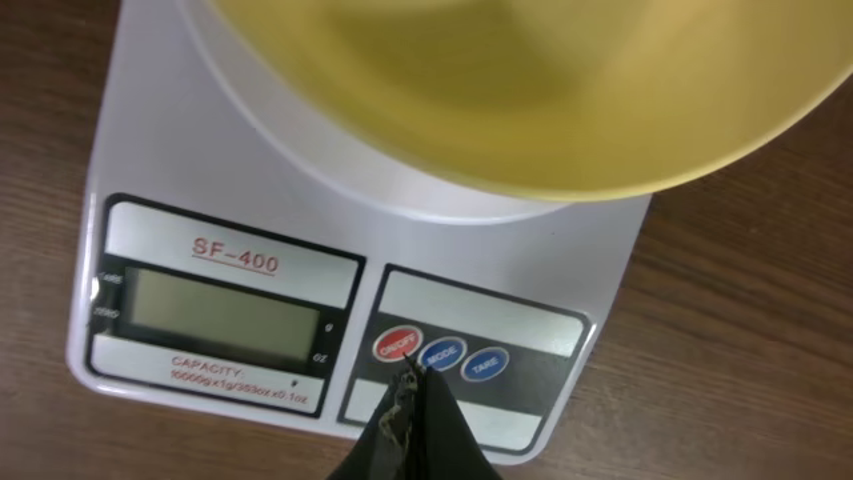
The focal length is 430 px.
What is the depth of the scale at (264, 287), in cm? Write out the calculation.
Physical span ≈ 15.2 cm
Edges: (88, 179), (583, 363)
Span in pixels = √((583 − 88)² + (363 − 179)²) = 528 px
Depth = focal length × physical span ÷ span in pixels = 430 × 15.2 ÷ 528 = 12.4 cm
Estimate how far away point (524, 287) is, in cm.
13.1
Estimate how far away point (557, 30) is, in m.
0.101
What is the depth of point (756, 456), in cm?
18.7
